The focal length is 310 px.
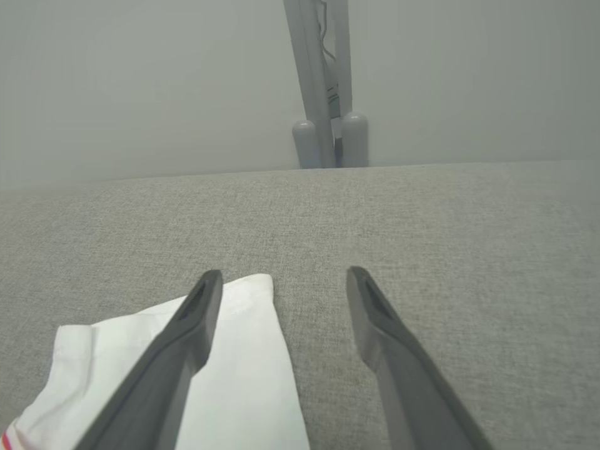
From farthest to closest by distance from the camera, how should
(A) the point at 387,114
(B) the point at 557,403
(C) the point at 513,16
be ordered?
(A) the point at 387,114, (C) the point at 513,16, (B) the point at 557,403

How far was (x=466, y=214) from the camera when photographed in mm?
189

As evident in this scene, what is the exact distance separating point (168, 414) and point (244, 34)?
1.398 feet

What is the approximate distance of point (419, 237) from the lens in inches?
7.12

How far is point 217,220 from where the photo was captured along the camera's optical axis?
0.707 feet

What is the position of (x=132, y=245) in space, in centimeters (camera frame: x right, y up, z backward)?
(-11.9, -1.5, -21.1)

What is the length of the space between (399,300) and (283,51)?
14.20 inches

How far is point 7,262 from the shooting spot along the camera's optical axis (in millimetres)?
224

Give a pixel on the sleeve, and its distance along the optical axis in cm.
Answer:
[250,387], 13.6 cm

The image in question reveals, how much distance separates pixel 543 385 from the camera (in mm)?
126

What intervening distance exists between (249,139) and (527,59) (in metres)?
0.386

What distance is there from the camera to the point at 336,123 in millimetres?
477

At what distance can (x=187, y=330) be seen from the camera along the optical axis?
0.264 ft

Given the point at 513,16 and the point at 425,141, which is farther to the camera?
the point at 425,141

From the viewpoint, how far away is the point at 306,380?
0.450ft

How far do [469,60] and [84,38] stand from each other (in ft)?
1.677

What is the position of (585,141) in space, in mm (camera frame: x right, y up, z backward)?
(393, 115, -434)

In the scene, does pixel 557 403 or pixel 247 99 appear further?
pixel 247 99
